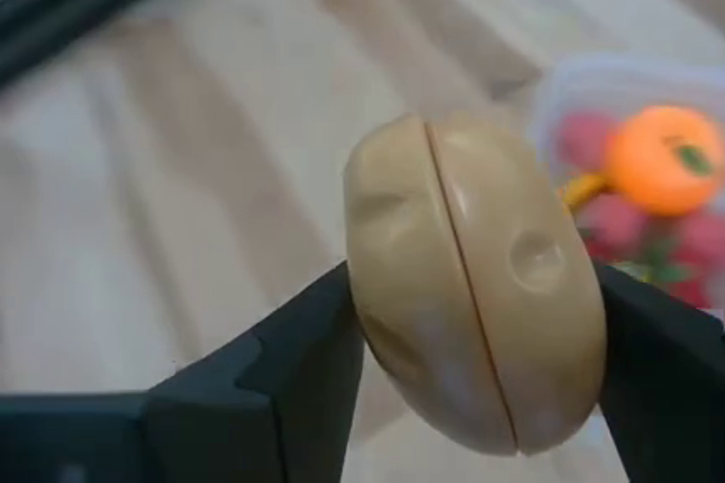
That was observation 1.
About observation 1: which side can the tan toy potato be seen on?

right

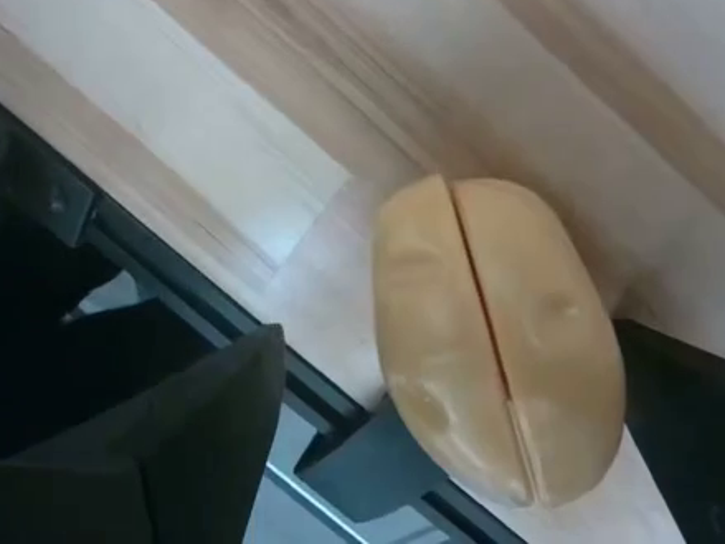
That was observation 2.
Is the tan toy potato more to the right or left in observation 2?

right

